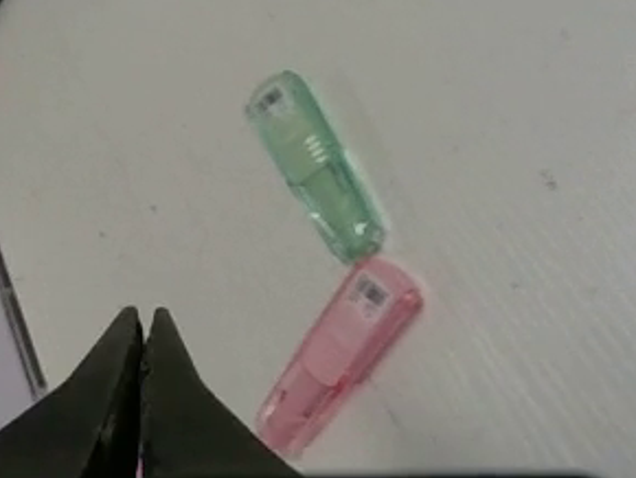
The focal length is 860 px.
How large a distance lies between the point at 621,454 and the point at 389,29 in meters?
0.173

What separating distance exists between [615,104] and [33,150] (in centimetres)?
29.0

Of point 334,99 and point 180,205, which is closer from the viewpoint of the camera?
point 334,99

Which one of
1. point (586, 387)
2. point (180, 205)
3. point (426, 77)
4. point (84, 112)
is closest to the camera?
point (586, 387)

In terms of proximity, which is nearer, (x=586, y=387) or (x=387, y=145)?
(x=586, y=387)

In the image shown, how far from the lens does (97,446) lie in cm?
8.6

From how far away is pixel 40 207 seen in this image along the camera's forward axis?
43.6cm

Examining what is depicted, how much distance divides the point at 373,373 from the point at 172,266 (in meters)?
0.110

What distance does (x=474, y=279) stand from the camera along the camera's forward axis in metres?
0.308

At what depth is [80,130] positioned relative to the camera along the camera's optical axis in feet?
1.404

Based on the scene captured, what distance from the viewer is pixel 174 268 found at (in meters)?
0.380

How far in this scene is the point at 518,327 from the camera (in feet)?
0.978

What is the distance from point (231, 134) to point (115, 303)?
9.7 cm

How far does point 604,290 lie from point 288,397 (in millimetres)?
117

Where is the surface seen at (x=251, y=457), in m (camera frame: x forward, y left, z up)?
(0.087, 0.007, -0.022)

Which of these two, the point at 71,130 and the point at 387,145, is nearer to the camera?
the point at 387,145

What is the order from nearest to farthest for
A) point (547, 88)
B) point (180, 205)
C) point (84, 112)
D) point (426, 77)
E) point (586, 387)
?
point (586, 387) → point (547, 88) → point (426, 77) → point (180, 205) → point (84, 112)

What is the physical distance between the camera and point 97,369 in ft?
0.365

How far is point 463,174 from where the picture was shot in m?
0.317

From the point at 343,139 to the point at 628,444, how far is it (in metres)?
0.148

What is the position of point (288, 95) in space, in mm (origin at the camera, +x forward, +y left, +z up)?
(346, 12, 57)

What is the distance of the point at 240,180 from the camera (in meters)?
0.368

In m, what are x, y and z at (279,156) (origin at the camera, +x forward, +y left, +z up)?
(0.344, 0.016, 0.033)
